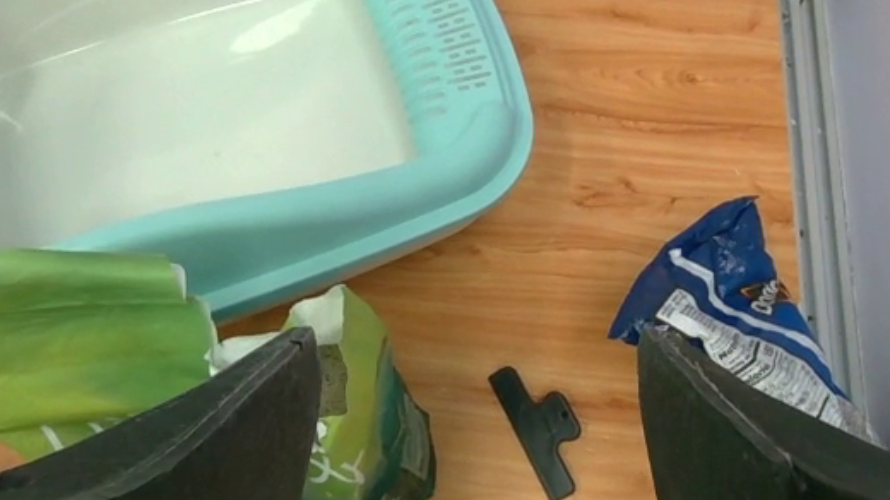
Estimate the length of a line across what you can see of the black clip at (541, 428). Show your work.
Physical size ~ 4.2 cm
Endpoints: (520, 439), (572, 413)
Size in pixels = sqrt((572 - 520)**2 + (439 - 413)**2) = 58 px
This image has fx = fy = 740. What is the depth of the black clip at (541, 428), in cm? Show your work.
Depth = focal length * physical size / size in pixels = 740 * 4.2 / 58 = 53.6 cm
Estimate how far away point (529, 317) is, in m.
0.57
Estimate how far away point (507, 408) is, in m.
0.54
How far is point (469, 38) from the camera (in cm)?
53.1
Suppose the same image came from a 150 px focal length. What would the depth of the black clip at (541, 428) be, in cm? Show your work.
Depth = focal length * physical size / size in pixels = 150 * 4.2 / 58 = 10.9 cm
